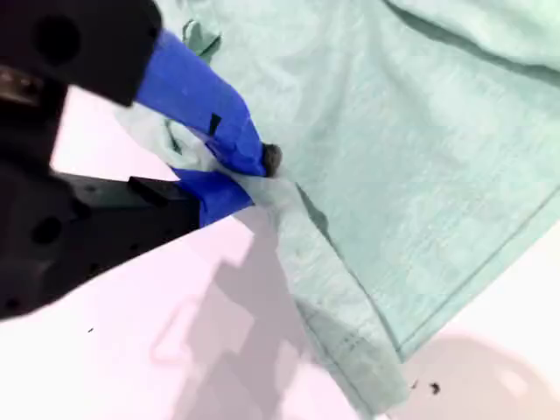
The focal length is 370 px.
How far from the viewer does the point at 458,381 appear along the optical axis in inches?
4.76

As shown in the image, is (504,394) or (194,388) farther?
(194,388)

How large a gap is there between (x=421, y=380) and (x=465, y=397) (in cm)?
1.3

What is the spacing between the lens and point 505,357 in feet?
0.379

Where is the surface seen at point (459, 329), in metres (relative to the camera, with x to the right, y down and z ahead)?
(0.051, 0.044, 0.122)

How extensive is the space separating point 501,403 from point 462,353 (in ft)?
0.055

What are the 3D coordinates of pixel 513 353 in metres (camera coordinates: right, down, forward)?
(0.063, 0.050, 0.115)

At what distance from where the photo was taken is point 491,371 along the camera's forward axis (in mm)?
117

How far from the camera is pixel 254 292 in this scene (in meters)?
0.166

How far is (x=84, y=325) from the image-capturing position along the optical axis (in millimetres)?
226

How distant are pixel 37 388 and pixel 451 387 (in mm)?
251

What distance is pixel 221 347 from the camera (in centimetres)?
17.0

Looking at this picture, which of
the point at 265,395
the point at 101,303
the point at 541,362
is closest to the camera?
the point at 541,362

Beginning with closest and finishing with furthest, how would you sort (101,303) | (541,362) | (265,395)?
1. (541,362)
2. (265,395)
3. (101,303)

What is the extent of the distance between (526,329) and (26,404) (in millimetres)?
290

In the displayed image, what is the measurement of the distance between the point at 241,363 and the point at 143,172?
12.7 centimetres

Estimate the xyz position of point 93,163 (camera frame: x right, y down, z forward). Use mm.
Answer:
(-135, -28, 251)

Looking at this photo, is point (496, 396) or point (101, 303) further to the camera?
point (101, 303)

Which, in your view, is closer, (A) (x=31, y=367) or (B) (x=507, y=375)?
(B) (x=507, y=375)

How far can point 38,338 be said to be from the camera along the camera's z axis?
0.250m

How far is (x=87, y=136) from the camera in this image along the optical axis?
0.259 metres

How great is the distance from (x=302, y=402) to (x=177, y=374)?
69mm

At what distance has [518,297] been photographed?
115 mm
